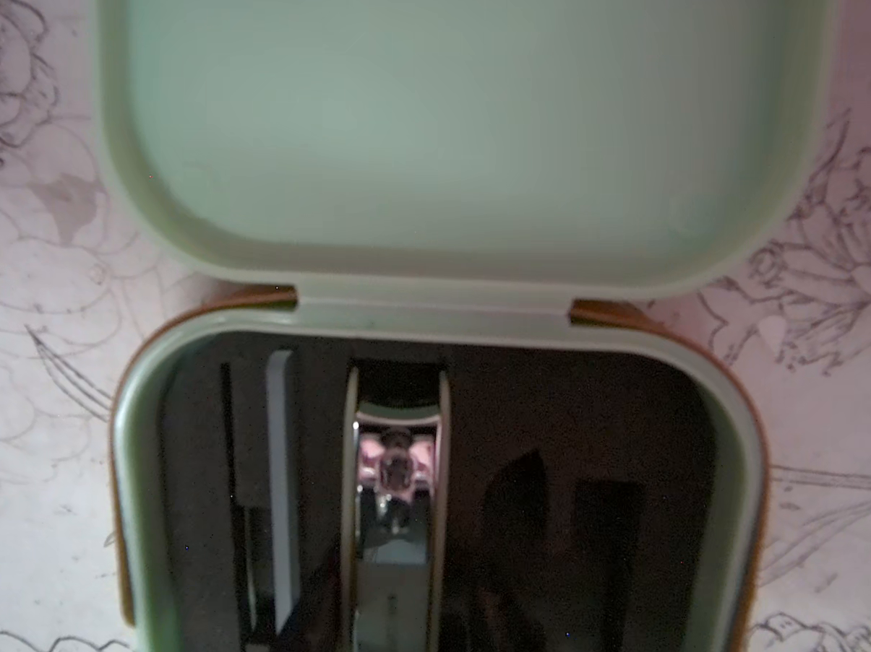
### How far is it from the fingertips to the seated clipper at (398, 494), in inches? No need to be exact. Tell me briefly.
The seated clipper at (398, 494) sits 1 in from the gripper's fingertips.

